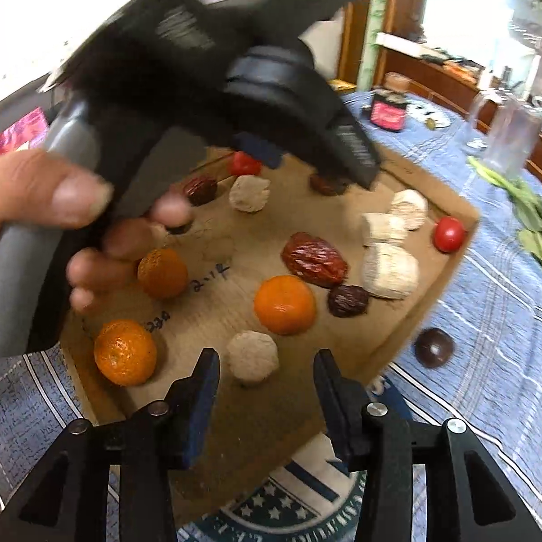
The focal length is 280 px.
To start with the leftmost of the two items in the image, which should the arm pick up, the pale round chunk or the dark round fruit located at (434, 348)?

the pale round chunk

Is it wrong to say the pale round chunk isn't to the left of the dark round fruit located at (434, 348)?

yes

